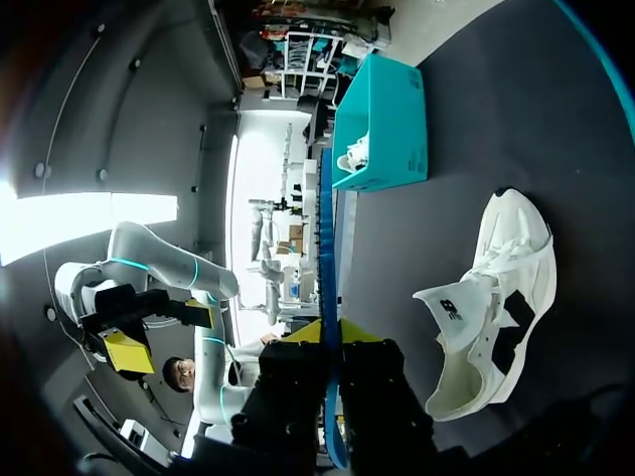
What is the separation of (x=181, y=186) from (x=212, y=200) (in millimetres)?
915

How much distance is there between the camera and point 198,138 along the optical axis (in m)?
3.955

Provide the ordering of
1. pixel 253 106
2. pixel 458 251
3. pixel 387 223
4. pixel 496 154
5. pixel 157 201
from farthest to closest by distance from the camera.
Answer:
pixel 253 106 > pixel 157 201 > pixel 387 223 > pixel 458 251 > pixel 496 154

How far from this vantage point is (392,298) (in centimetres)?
52.0

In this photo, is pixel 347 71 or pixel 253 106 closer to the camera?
pixel 347 71

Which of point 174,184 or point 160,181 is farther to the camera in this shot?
point 174,184

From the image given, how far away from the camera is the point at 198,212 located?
14.626 ft

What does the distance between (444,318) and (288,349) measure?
122 mm

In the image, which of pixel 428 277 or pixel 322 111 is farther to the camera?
pixel 322 111

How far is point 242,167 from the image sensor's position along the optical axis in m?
4.427

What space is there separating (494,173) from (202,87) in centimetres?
510.0

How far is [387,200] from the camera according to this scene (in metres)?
0.577

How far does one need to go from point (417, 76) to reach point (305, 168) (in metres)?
2.133

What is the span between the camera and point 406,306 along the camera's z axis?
17.78 inches

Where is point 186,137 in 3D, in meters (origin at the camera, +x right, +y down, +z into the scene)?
(-2.773, -2.098, 3.440)

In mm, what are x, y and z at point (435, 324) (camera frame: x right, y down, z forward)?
(224, 167, 336)

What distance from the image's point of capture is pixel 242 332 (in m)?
4.683

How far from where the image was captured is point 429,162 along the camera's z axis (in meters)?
0.379

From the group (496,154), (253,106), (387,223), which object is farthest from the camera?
(253,106)

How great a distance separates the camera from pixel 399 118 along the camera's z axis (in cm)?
36.1

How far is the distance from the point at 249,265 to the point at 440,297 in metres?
1.581

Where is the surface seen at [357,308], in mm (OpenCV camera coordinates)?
(159, 283, 804)

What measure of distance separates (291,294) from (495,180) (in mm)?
4929
